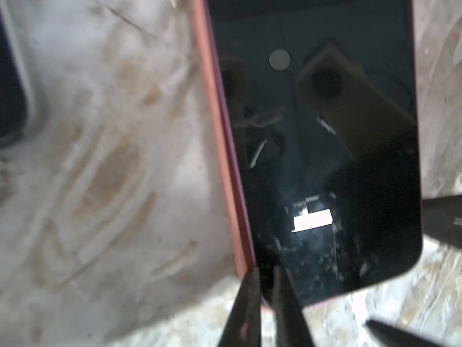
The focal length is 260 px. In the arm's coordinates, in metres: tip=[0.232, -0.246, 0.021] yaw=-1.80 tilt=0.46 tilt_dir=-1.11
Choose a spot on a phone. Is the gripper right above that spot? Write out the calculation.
Phone: at (316, 201)
Where the gripper would land: (266, 287)
Offset right in the image ≈ 0.019 m
Offset up in the image ≈ 0.029 m
Image right, in the arm's axes = (cos(yaw), sin(yaw)) = (cos(-1.80), sin(-1.80)) = (-0.227, -0.974)
Image up, in the arm's axes = (-sin(yaw), cos(yaw)) = (0.974, -0.227)
Move = offset right × image right + offset up × image up = 0.019 × (-0.227, -0.974) + 0.029 × (0.974, -0.227) = (0.024, -0.025) m
New position = tip + move = (0.232, -0.246) + (0.024, -0.025) = (0.256, -0.271) m
Distance to move = √(0.024² + (-0.025)²) = 0.035 m
Lined up (within 0.02 m)? 0.035 ≥ 0.02, so no
